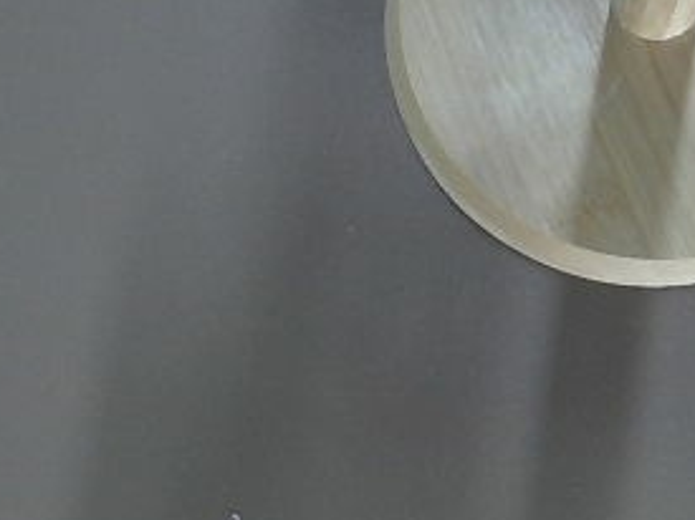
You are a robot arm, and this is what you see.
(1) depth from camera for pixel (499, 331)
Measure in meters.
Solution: 0.320 meters
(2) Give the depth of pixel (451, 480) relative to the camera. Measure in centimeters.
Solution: 31.3 centimeters
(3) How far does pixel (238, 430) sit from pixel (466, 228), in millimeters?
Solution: 85 millimeters
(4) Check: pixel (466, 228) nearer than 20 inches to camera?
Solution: yes
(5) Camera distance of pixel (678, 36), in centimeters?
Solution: 32.0 centimeters
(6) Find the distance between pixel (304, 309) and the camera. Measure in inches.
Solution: 12.9 inches
